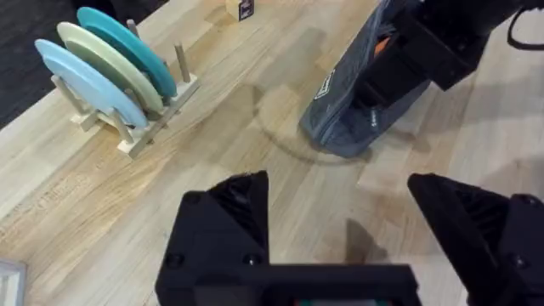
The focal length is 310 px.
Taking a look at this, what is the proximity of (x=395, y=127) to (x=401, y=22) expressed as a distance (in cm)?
18.8

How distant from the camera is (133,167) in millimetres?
333

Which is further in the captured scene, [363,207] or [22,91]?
[22,91]

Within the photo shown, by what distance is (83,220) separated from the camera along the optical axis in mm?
302

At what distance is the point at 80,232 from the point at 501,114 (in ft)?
1.700

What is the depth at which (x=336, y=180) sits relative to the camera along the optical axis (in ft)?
1.129

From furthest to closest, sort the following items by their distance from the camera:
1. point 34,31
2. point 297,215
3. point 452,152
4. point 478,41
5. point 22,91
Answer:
point 34,31 → point 22,91 → point 452,152 → point 297,215 → point 478,41

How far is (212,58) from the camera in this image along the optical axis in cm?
42.0

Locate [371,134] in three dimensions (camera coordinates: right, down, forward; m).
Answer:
(0.114, -0.024, 0.347)

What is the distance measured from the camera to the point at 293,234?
31.1cm

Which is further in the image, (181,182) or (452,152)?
(452,152)

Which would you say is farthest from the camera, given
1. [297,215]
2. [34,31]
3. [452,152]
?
[34,31]

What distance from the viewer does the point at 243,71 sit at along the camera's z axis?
0.413 metres

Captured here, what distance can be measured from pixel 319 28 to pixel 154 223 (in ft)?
1.179

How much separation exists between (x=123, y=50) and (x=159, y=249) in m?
0.187

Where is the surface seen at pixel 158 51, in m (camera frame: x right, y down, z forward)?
(-0.150, -0.142, 0.419)

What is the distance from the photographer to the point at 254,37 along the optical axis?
0.446 meters

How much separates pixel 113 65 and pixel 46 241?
17.6cm

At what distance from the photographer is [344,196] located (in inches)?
13.19

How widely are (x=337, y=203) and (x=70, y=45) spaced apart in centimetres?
29.5

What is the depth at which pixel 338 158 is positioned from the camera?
35.8 cm

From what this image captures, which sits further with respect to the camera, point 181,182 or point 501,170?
point 501,170

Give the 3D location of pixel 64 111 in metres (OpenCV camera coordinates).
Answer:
(-0.240, -0.052, 0.361)
